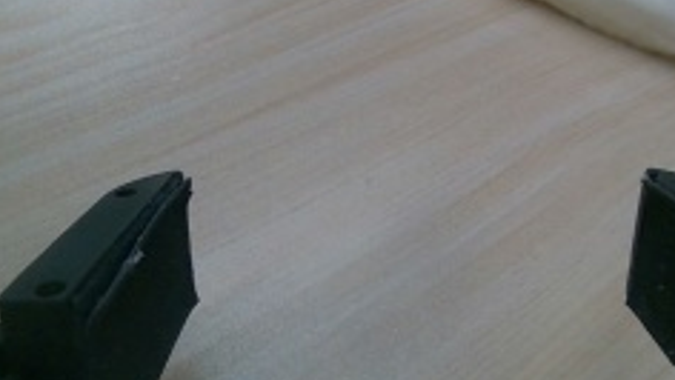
Q1. Depth-wise, which is further back, the surface at x=338, y=241 or the surface at x=650, y=267?
A1. Between the surface at x=650, y=267 and the surface at x=338, y=241, the one that lies farther from the camera is the surface at x=338, y=241.

Q2. Work out how far the surface at x=270, y=270 is from the camera's viewpoint.
A2. The image puts the surface at x=270, y=270 at a depth of 5.4 inches.

Q3. Please report the distance between the lens and the surface at x=84, y=175.
A3. The surface at x=84, y=175 lies at roughly 5.5 inches from the camera.

Q4. The surface at x=296, y=15 from the surface at x=193, y=144, distance?
A4. In the real scene, the surface at x=296, y=15 and the surface at x=193, y=144 are separated by 2.2 inches, point to point.

Q5. Is it the case that the surface at x=296, y=15 lies farther from the camera than the surface at x=193, y=144? Reply YES or NO.
A5. YES

Q6. Give me the depth of the surface at x=430, y=210.
A6. The depth at the surface at x=430, y=210 is 6.1 inches.

Q7. how far between the surface at x=270, y=270 and the surface at x=84, y=175
A7. Straight-line distance, the surface at x=270, y=270 to the surface at x=84, y=175: 1.8 inches.

